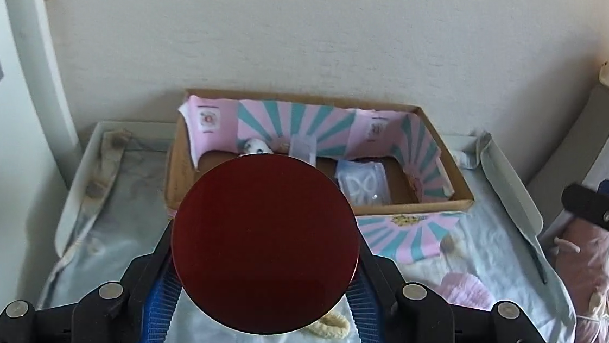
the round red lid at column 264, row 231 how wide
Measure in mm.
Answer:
53 mm
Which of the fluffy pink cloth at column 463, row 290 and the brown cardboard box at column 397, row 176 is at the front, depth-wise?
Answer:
the fluffy pink cloth
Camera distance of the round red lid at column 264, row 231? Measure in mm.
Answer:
91 mm
